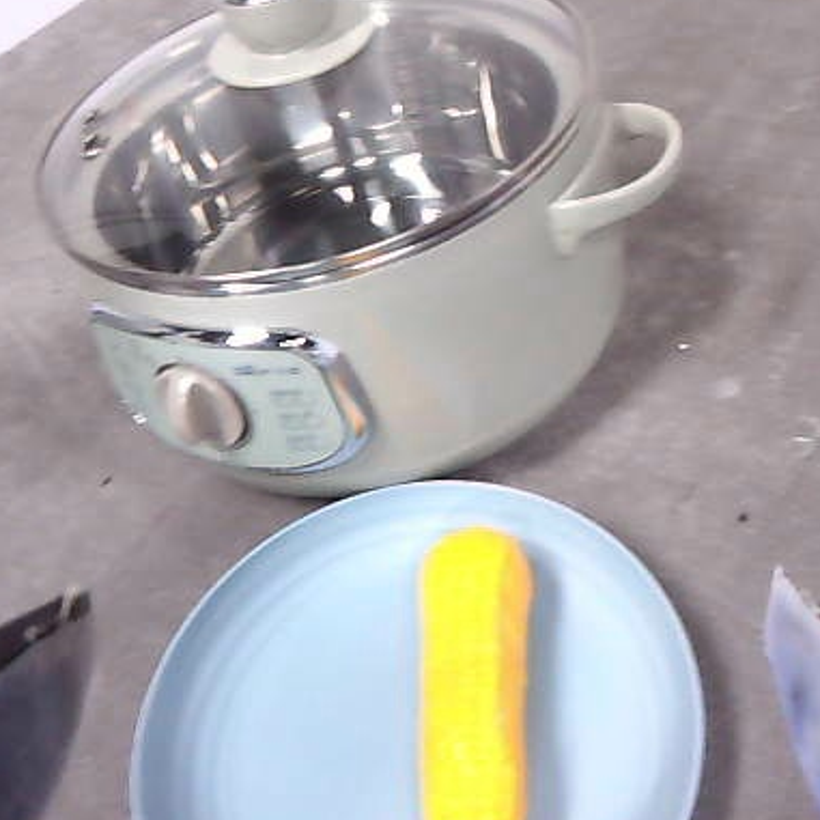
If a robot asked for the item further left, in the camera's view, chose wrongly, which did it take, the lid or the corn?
The corn.
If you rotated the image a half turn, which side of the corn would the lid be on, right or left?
Right.
